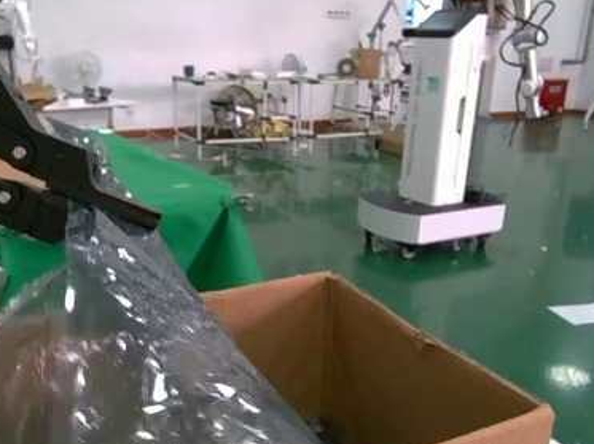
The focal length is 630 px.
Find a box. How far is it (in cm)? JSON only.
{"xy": [389, 408], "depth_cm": 48.4}
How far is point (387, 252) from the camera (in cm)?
330.6
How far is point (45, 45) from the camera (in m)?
5.707
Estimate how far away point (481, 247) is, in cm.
342.3
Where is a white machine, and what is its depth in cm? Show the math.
Location: (432, 209)
Endpoints: (413, 29), (435, 243)
Apparent span = sqrt((435 - 413)^2 + (243 - 29)^2) = 215 px
Real span: about 104.9 cm
Depth = focal length * real span / apparent span = 630 * 104.9 / 215 = 307.4 cm
